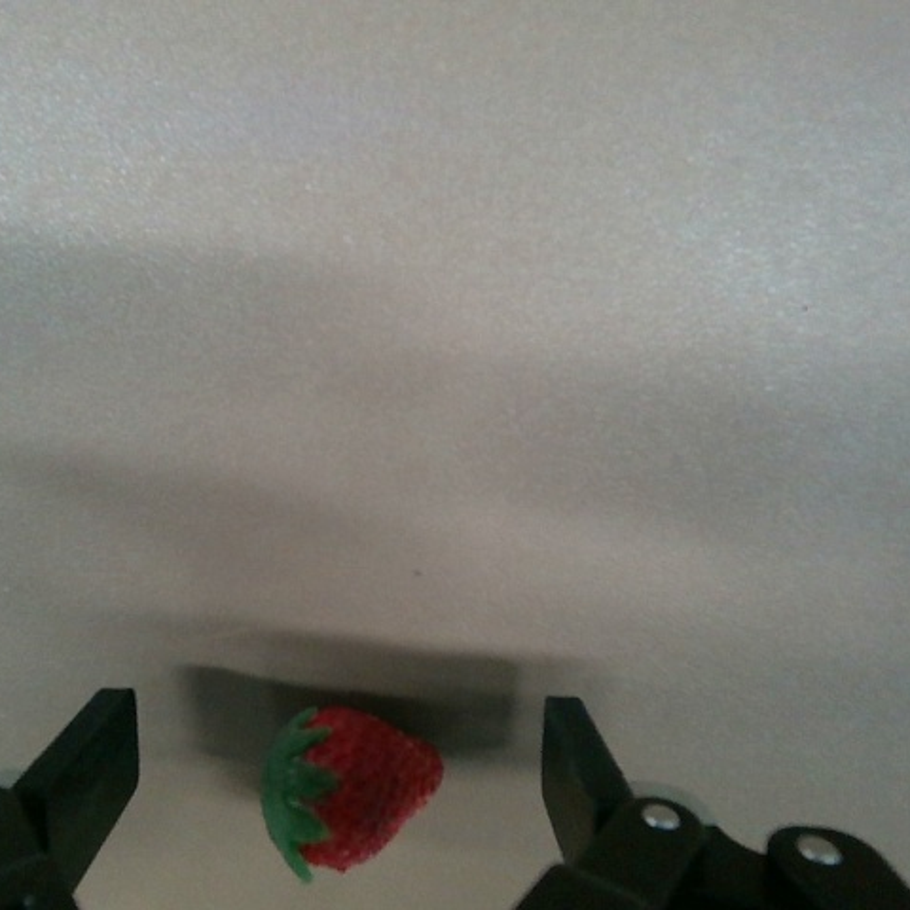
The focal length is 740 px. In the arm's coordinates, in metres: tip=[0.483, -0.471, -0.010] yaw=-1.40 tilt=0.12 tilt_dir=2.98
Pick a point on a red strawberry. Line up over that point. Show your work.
Red strawberry: at (345, 778)
Going straight down, the gripper lands at: (340, 740)
Error right in the picture ≈ 0.003 m
Error up in the picture ≈ 0.007 m, ignoring height (the point only appears below the landing spot because of the viewpoint)
Picture right, in the arm's axes = (cos(yaw), sin(yaw)) = (cos(-1.40), sin(-1.40)) = (0.170, -0.985)
Picture up, in the arm's axes = (-sin(yaw), cos(yaw)) = (0.985, 0.170)
Move = error right × picture right + error up × picture up = 0.003 × (0.170, -0.985) + 0.007 × (0.985, 0.170) = (0.007, -0.002) m
Goal = tip + move = (0.483, -0.471) + (0.007, -0.002) = (0.490, -0.473) m
Length of the move = √(0.007² + (-0.002)²) = 0.007 m
Lined up to begin with (within 0.02 m)? 0.007 < 0.02, so yes
